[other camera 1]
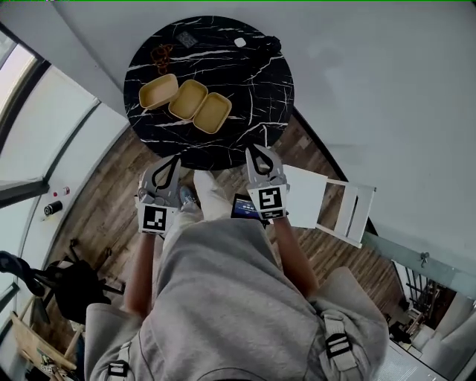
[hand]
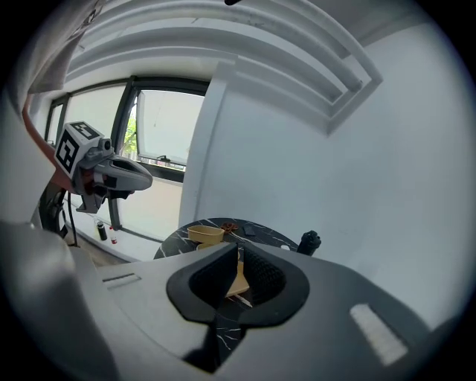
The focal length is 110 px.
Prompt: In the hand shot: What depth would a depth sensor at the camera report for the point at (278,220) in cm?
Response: 90.3

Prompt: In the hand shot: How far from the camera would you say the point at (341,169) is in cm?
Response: 64.3

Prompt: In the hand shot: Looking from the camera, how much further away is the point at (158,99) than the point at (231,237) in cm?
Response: 20.7

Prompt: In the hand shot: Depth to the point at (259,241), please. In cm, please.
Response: 62.3

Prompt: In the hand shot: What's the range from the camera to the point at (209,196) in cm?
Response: 77.1

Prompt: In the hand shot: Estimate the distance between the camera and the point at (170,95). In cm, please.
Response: 82.1

